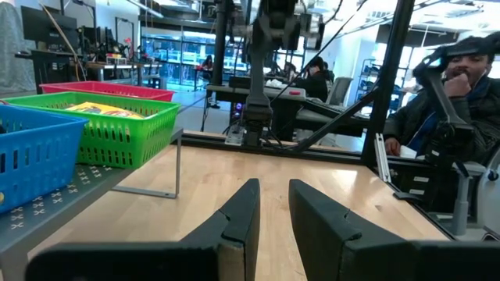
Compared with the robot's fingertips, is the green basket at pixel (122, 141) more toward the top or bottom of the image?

top

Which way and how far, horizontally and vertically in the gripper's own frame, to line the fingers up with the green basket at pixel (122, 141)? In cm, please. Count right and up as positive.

[-14.0, -2.9]

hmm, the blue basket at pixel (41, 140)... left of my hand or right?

left

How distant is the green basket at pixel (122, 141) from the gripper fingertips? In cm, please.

20.0

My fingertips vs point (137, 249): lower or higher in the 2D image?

higher

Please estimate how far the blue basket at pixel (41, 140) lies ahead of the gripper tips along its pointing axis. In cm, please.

7.0

